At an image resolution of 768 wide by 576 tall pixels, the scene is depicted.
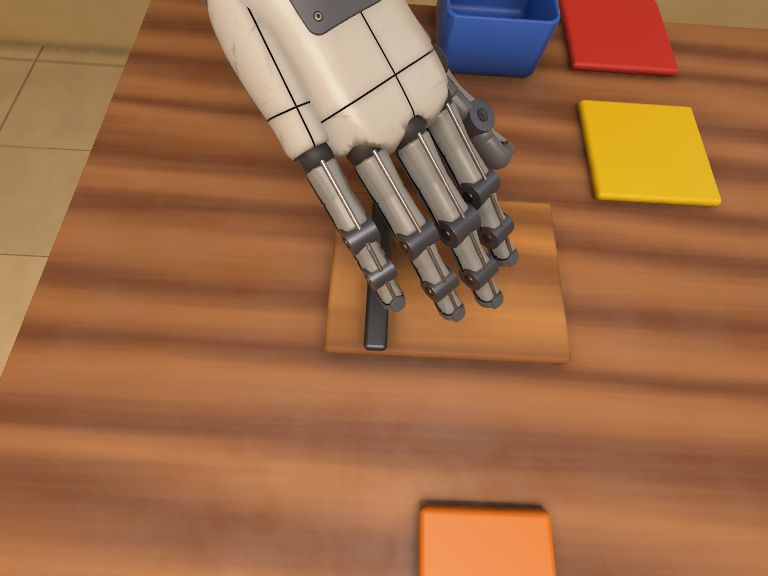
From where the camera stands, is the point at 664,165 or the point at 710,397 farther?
the point at 664,165

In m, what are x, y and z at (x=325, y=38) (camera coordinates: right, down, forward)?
(-0.020, -0.087, 0.119)

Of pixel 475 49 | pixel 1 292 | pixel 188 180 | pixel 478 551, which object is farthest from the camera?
pixel 1 292

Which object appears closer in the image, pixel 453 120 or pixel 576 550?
pixel 453 120

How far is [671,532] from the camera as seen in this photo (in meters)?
0.20

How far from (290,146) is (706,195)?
1.051ft

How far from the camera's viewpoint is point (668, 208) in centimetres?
27.2

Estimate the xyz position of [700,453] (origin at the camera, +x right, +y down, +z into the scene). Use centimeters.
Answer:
(19.8, 10.3, 21.3)

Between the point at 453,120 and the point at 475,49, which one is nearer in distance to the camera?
the point at 453,120

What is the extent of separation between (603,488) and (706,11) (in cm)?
174.6

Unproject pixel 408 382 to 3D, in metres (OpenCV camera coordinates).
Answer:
(0.016, 0.061, 0.221)

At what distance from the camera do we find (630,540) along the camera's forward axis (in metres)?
0.20

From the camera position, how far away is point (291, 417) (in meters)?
0.21

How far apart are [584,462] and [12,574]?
0.32 meters

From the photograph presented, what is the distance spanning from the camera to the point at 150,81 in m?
0.29

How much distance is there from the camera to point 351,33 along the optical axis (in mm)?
122

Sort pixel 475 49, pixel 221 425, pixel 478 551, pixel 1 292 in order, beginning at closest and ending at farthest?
pixel 478 551, pixel 221 425, pixel 475 49, pixel 1 292

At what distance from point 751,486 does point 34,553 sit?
414 millimetres

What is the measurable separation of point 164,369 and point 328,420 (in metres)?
0.11

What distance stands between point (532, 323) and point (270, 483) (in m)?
0.19

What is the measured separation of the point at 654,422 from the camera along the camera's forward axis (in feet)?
0.72

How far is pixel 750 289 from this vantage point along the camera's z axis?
25.2cm

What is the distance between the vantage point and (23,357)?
21.7 centimetres
